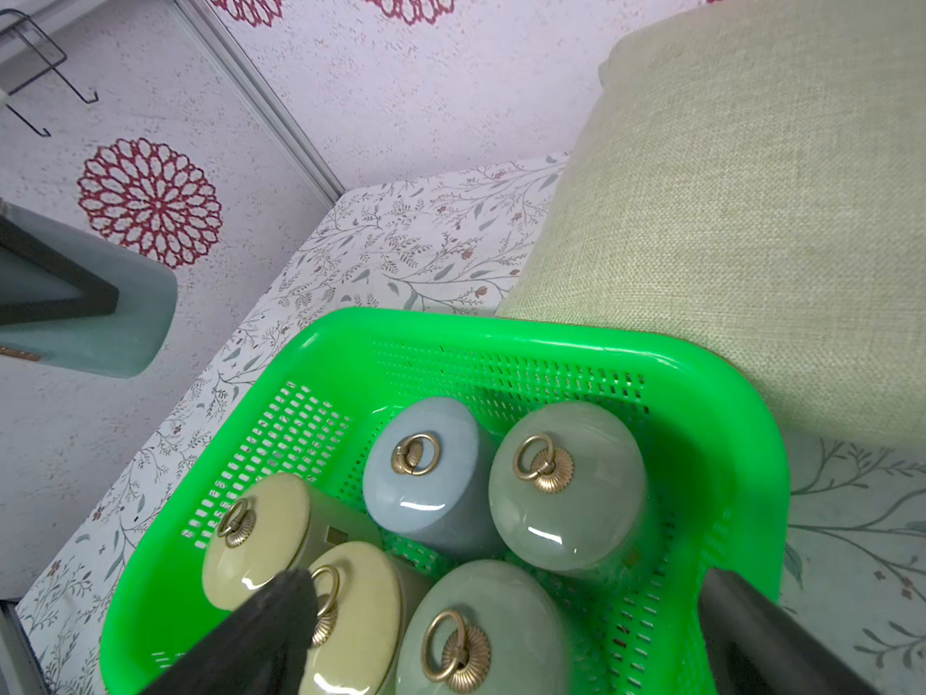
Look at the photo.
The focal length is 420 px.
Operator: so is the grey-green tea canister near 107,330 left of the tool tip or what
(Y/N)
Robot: Y.
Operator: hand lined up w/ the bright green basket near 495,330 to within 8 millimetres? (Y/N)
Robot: N.
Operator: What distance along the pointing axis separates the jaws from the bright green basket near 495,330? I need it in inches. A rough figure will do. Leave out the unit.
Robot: 7
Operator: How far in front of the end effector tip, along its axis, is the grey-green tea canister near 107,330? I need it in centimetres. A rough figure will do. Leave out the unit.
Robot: 15
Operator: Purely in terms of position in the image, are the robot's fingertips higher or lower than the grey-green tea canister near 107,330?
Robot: Lower.
